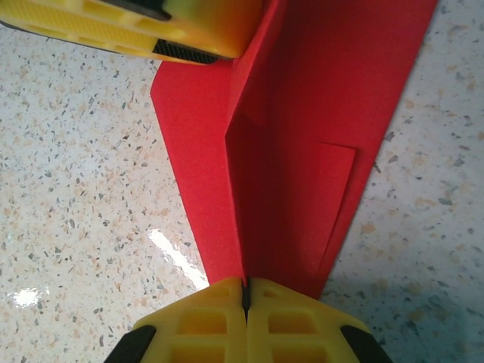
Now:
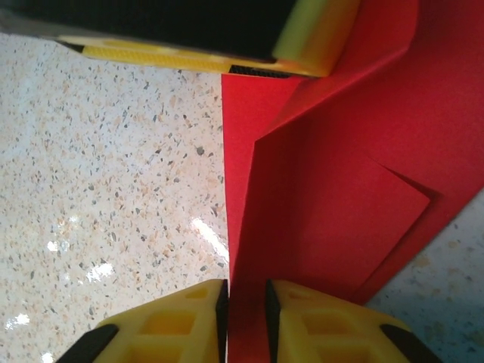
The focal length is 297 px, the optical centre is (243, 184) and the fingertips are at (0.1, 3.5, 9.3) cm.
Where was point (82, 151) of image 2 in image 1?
[39, 137]
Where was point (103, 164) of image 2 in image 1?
[63, 150]
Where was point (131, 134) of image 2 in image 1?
[97, 121]
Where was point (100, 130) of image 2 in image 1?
[63, 116]
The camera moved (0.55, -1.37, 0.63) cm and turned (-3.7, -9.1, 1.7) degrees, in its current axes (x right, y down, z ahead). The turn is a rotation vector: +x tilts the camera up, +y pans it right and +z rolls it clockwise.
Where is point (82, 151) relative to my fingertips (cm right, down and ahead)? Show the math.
Match in image 1: (39, 137)
Lens distortion: small
Corrected for the turn = (39, 137) rotated by (3.7, 9.1, -1.7) degrees = (99, 127)
Parallax in y = 127 - 151 = -24 px
Pixels from centre = 127 - 184 = -57 px
Depth = (focal length × move down - pixels from centre × move ahead) / parallax = (297 × (-1.37) - (-57) × 0.63) / (-24) = (-406.89 - (-35.91)) / (-24) = -370.98 / (-24) = 15.5 cm
Right of the camera = (x - centre x) × depth / focal length = (82 - 243) × 15.5 / 297 = -8.4 cm
Down from the camera = (y - centre y) × depth / focal length = (151 - 184) × 15.5 / 297 = -1.7 cm
Offset = (right, down, depth) - fingertips = (-8.4, -1.7, 15.5) - (0.1, 3.5, 9.3) = (-8.5, -5.2, 6.2) cm
Between the fingers? no
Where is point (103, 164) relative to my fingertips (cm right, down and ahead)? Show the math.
Match in image 1: (63, 150)
Lens distortion: small
Corrected for the turn = (63, 150) rotated by (3.7, 9.1, -1.7) degrees = (120, 138)
Parallax in y = 138 - 164 = -26 px
Pixels from centre = 138 - 184 = -46 px
Depth = (focal length × move down - pixels from centre × move ahead) / parallax = (297 × (-1.37) - (-46) × 0.63) / (-26) = (-406.89 - (-28.98)) / (-26) = -377.91 / (-26) = 14.5 cm
Right of the camera = (x - centre x) × depth / focal length = (103 - 243) × 14.5 / 297 = -6.8 cm
Down from the camera = (y - centre y) × depth / focal length = (164 - 184) × 14.5 / 297 = -1.0 cm
Offset = (right, down, depth) - fingertips = (-6.8, -1.0, 14.5) - (0.1, 3.5, 9.3) = (-6.9, -4.5, 5.2) cm
Between the fingers? no
